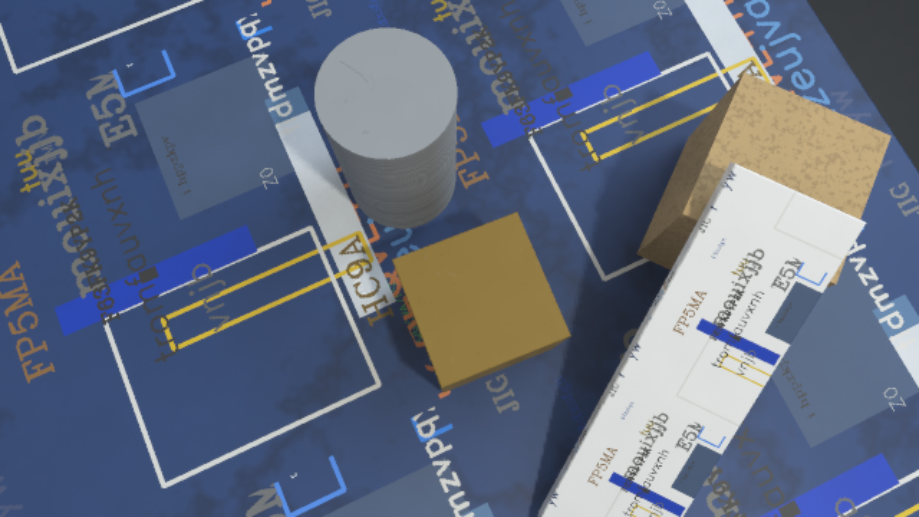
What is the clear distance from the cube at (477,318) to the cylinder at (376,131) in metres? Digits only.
0.022
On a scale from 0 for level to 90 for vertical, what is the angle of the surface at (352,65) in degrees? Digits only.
0
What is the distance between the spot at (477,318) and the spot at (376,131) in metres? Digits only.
0.073
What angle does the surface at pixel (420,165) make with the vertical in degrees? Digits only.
0
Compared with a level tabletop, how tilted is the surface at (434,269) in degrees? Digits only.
0
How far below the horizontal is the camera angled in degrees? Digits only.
77
